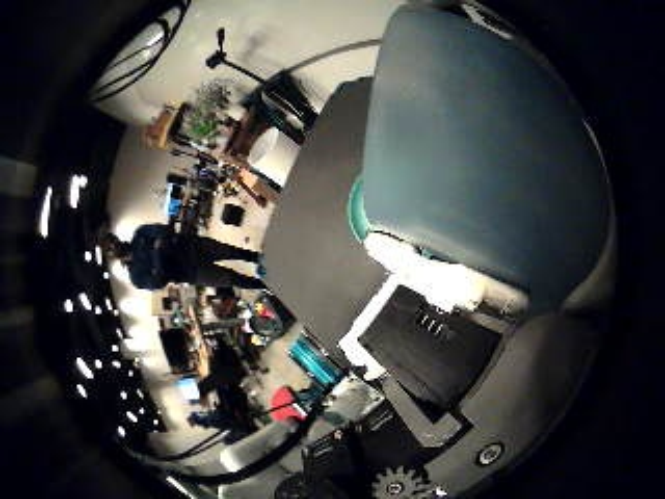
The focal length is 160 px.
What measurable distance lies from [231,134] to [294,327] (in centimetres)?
193.7

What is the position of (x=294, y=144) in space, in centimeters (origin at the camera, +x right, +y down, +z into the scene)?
(-24.3, -65.6, 91.3)

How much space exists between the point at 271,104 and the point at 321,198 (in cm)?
100.0

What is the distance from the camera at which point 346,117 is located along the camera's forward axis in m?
0.452

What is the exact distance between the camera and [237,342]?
2.394 m

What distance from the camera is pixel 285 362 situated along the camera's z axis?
1.756 metres

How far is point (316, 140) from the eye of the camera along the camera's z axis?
0.512 meters

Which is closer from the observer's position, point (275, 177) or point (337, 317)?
point (337, 317)

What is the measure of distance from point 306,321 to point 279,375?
7.403ft

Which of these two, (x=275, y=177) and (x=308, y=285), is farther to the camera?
(x=275, y=177)

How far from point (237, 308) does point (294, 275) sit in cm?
241.8

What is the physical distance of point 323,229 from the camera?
0.447 metres

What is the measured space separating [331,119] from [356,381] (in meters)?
0.914

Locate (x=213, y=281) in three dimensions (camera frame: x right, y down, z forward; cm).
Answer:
(-94.7, 28.9, 107.3)

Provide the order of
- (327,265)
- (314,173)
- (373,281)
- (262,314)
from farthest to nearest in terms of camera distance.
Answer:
(262,314) → (314,173) → (327,265) → (373,281)

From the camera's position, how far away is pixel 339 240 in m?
0.413

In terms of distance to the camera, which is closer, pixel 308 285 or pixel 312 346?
pixel 308 285

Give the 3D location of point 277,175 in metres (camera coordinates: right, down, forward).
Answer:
(-0.352, -0.456, 0.959)

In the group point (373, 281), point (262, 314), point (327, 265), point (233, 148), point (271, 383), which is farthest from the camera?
point (271, 383)

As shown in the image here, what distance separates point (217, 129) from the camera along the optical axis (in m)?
0.717

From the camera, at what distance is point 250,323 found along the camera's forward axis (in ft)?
4.563

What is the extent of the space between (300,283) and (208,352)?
6.067ft

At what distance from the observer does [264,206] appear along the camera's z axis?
2.064 m
